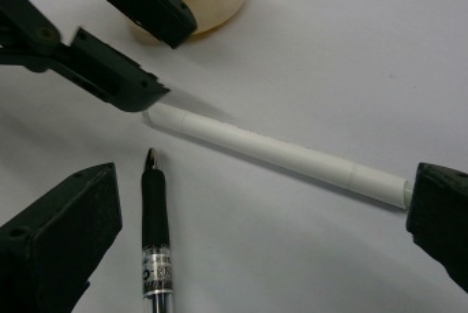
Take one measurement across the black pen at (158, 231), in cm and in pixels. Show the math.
True size ≈ 1.1 cm
Opposite edges: (143, 231), (169, 231)
Apparent size = 169 - 143 = 26 px
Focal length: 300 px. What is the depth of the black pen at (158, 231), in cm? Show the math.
Distance from the camera = focal length * true size / apparent size = 300 * 1.1 / 26 = 12.7 cm
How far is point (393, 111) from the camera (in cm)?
16.3
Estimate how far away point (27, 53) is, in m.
0.10
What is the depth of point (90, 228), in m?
0.07
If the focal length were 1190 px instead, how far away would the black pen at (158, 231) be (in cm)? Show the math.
Distance from the camera = focal length * true size / apparent size = 1190 * 1.1 / 26 = 50.3 cm
